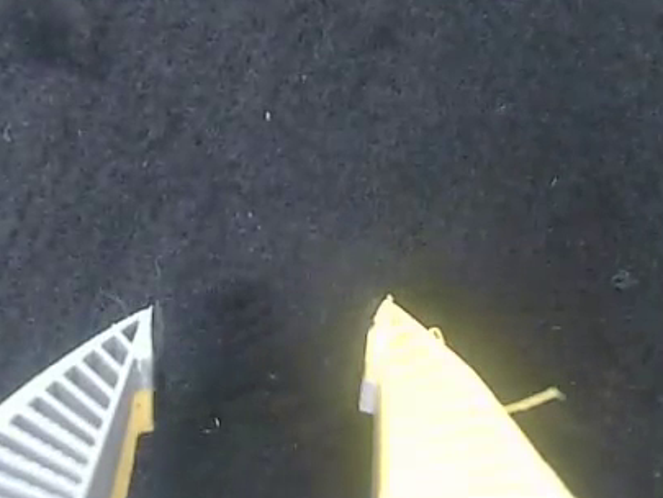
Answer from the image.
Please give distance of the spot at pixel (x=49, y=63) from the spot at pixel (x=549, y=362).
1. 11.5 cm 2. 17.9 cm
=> 1
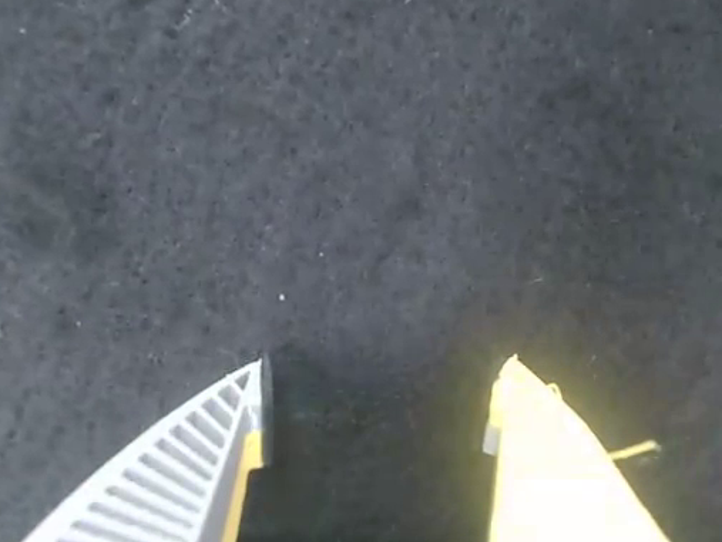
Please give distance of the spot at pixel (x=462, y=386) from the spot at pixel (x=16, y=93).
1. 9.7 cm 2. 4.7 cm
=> 1
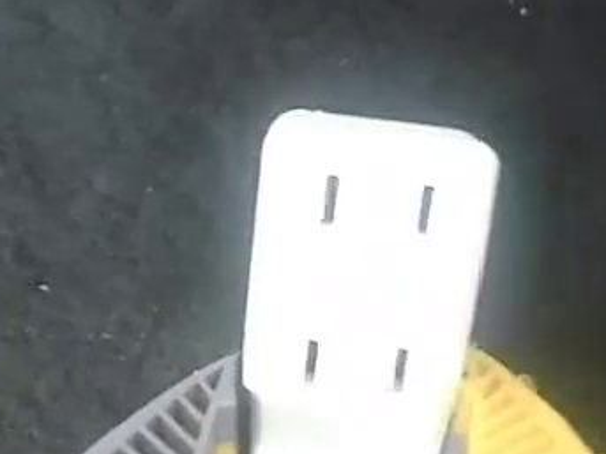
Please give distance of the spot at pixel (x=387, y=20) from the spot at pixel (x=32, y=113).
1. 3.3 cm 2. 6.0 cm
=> 2
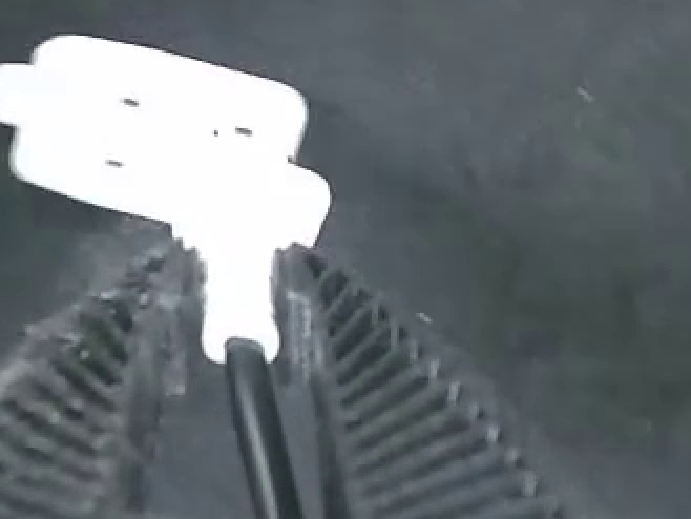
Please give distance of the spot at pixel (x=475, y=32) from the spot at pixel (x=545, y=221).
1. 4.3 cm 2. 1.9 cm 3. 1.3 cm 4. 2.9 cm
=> 1
